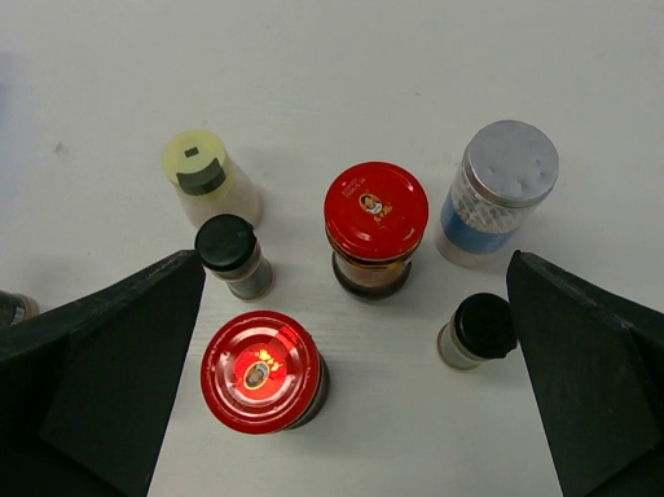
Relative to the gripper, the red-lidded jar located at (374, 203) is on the right.
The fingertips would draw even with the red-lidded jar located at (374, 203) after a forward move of five inches.
